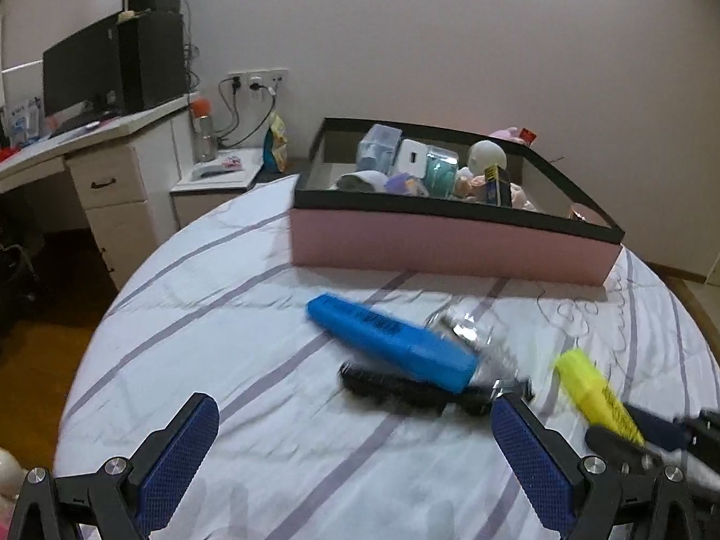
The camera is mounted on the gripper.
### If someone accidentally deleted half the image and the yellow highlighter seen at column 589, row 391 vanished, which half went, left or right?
Right

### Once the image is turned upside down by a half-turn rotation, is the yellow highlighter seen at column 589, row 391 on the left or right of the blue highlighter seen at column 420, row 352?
Left

